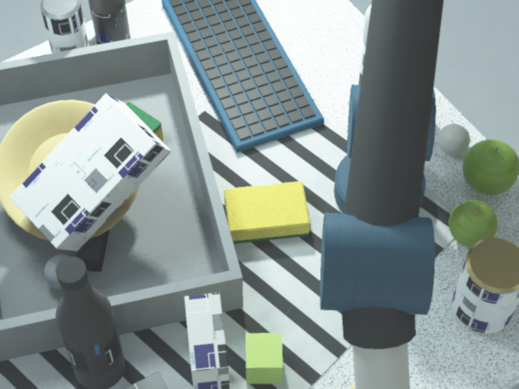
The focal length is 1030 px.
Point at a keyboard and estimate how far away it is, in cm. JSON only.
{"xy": [243, 70], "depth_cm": 145.9}
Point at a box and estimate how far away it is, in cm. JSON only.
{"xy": [90, 174], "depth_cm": 121.5}
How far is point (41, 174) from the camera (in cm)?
122.9
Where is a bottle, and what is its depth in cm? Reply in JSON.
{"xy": [87, 328], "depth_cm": 108.6}
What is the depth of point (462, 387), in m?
1.212
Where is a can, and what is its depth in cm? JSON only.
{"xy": [488, 286], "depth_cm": 116.2}
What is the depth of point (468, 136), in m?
1.375
